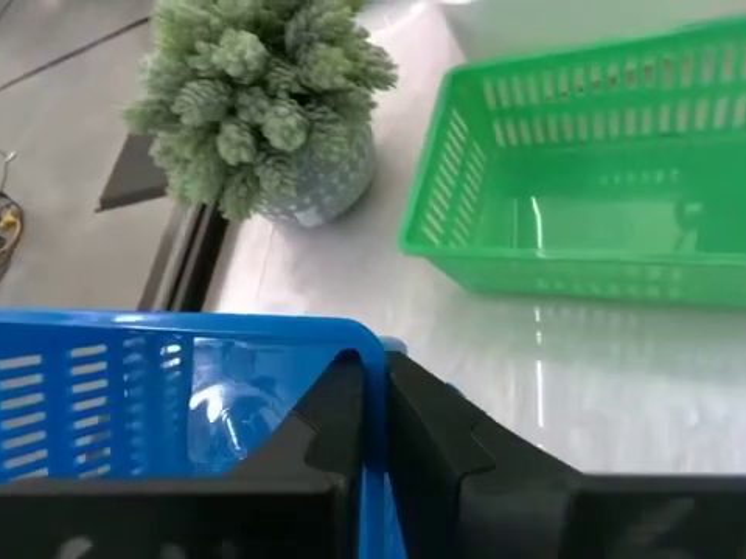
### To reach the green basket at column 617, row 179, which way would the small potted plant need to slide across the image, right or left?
right

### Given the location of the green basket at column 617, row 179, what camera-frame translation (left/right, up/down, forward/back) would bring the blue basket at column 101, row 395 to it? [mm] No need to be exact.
right: 221 millimeters, up: 90 millimeters and forward: 77 millimeters

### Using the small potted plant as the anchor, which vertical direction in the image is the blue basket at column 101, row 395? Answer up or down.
down

